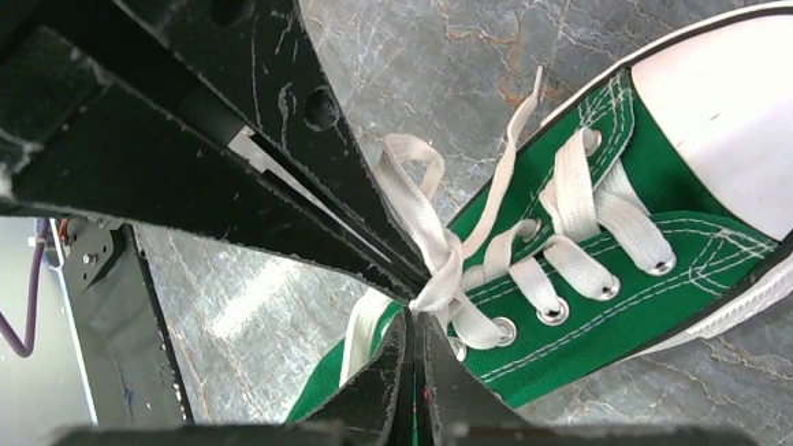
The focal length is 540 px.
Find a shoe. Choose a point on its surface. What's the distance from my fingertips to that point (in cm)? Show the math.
Where the fingertips would meet: pixel (417, 327), depth ≈ 14.9 cm
Shoe: pixel (682, 193), depth ≈ 15.2 cm
Forward = object depth - fingertip depth = 15.2 - 14.9 = 0.3 cm
Right of the fingertips ≈ 7.6 cm
Down from the fingertips ≈ -3.8 cm
Straight-line distance = √(forward² + right² + down²) = √(0.3² + 7.6² + (-3.8)²) = 8.5 cm
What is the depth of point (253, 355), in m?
0.329
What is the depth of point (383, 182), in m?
0.150
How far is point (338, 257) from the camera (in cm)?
13.0
